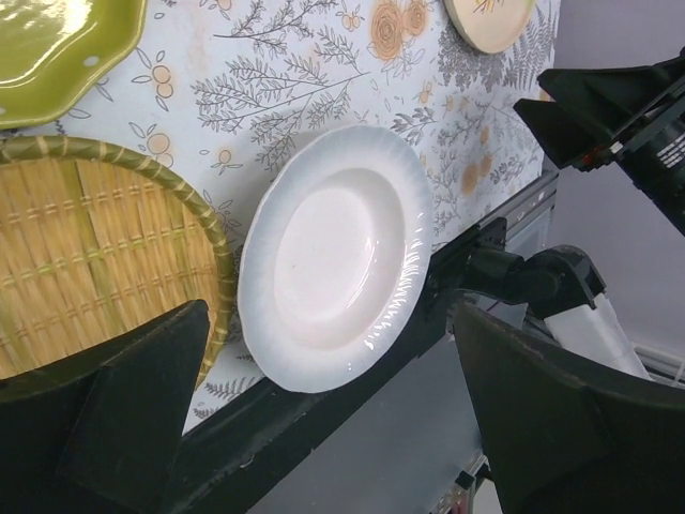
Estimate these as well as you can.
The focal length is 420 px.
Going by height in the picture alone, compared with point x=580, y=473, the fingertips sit higher.
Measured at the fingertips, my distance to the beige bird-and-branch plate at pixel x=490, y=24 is 0.415 m.
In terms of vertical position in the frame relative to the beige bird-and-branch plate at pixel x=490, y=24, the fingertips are further down.
